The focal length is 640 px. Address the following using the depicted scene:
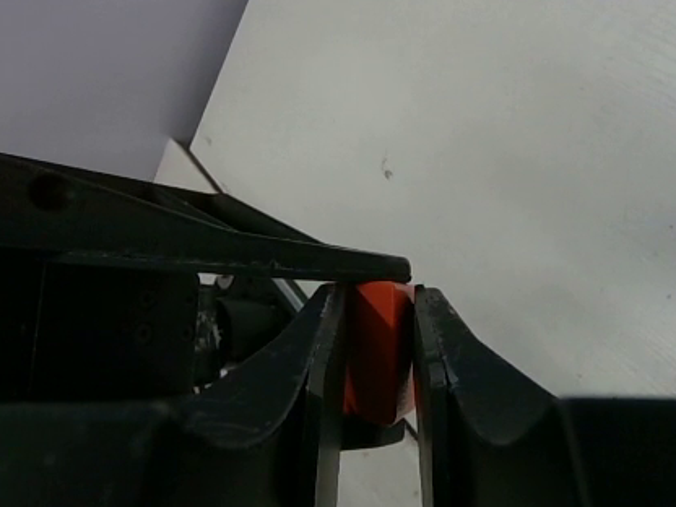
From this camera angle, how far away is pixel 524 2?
0.418m

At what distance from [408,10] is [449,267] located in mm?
208

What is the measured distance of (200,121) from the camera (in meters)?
0.784

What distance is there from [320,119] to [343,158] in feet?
0.163

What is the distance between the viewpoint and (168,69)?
2.370ft

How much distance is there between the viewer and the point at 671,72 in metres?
0.345

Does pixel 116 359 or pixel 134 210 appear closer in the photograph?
pixel 134 210

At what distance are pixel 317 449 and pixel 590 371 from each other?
0.337m

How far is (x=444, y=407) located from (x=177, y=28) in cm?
70.0

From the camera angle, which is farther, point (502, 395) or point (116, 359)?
point (116, 359)

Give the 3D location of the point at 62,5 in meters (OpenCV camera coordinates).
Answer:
(-0.268, -0.241, 0.621)

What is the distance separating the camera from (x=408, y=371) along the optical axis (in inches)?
5.65

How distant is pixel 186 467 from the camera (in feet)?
0.140

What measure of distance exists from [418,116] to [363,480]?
28.7 cm

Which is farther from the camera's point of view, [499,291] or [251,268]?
[499,291]

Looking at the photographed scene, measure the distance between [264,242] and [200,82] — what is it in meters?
0.655

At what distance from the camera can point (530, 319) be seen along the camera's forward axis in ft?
1.342

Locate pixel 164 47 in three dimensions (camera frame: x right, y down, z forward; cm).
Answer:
(-19.1, -22.7, 70.5)

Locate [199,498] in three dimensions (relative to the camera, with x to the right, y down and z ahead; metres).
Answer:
(-0.009, 0.017, 0.046)

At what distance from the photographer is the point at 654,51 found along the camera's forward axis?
35.3cm

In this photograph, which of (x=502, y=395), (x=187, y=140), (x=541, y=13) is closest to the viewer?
(x=502, y=395)

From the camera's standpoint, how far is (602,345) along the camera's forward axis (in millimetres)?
373

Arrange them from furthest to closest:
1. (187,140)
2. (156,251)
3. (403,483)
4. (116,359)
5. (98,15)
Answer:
(187,140) → (98,15) → (403,483) → (116,359) → (156,251)
